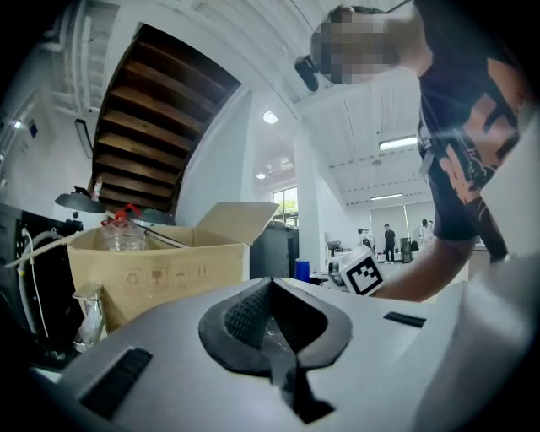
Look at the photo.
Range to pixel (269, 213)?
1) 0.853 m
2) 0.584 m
2)
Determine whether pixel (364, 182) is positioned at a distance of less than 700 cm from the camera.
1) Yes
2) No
1)
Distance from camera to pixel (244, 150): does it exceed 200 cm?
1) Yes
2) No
2)
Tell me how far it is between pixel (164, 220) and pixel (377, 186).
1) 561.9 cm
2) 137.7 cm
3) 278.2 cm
1)
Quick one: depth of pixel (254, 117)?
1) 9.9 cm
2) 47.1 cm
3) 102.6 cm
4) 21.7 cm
3)
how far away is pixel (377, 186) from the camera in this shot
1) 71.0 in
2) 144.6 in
2)
